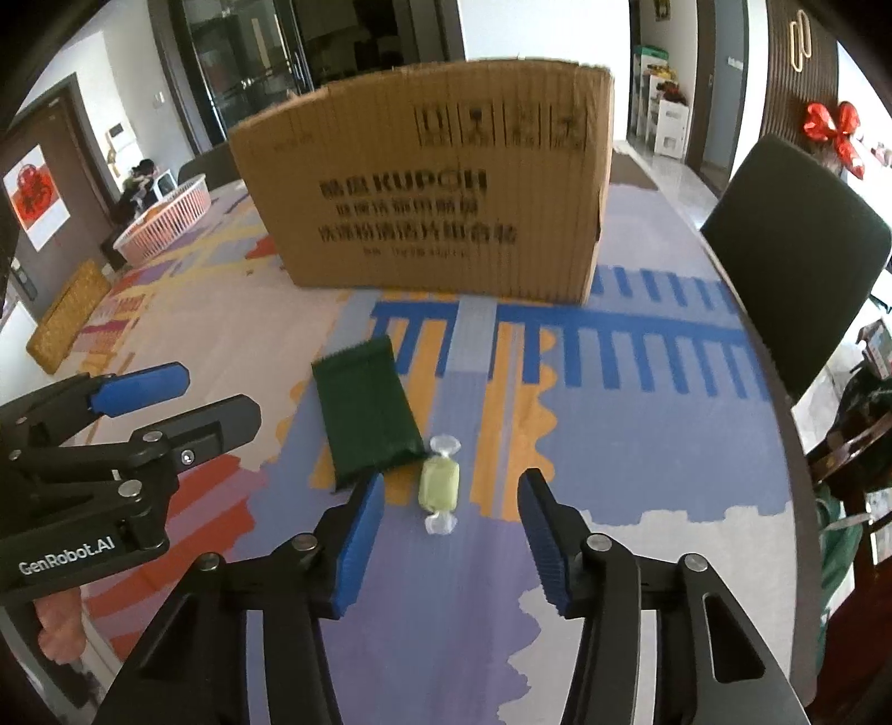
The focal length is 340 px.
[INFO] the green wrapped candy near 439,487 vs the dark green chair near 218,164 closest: the green wrapped candy
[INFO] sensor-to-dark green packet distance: 17 centimeters
